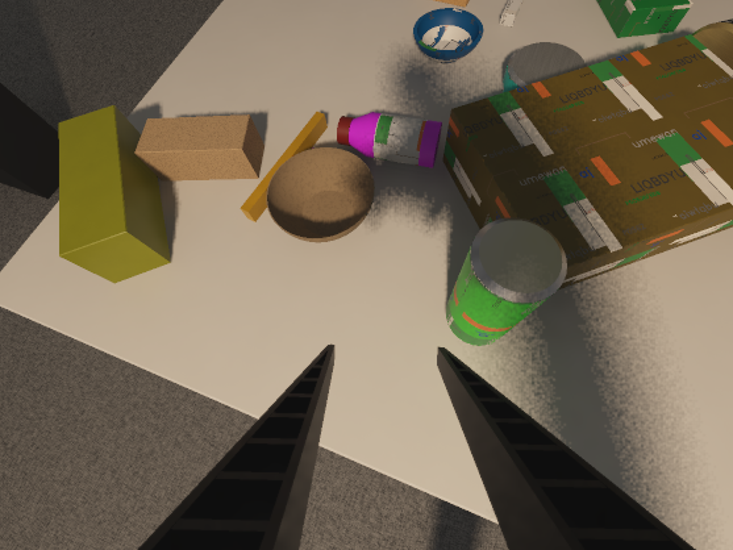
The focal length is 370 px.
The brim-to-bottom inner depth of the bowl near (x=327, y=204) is 0.040 metres.
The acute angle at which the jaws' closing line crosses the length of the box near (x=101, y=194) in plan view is 67 deg.
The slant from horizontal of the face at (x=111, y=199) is 0 deg.
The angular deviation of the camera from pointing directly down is 21 deg.
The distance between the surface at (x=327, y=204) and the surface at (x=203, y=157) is 0.136 metres.
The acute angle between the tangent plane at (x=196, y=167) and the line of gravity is 0 deg.
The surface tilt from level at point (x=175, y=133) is 0 deg.
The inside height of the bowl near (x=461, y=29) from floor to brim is 0.028 metres.
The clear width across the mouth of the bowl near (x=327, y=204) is 0.100 metres.
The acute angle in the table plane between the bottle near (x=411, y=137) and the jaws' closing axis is 14 deg.
